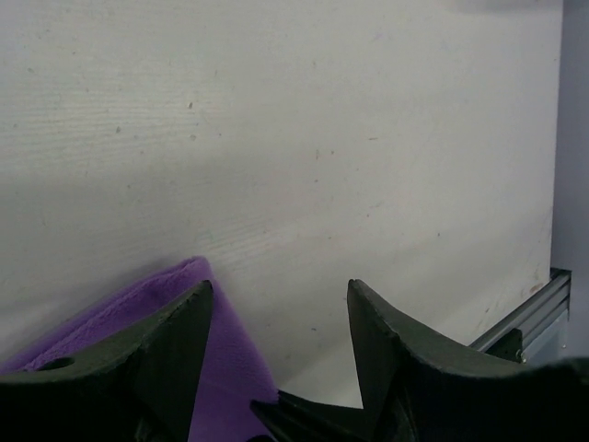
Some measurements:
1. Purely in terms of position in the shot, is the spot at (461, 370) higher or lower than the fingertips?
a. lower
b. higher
a. lower
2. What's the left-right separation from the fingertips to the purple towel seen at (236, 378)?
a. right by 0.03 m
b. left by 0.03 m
b. left by 0.03 m
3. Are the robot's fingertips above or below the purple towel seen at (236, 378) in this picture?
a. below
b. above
b. above
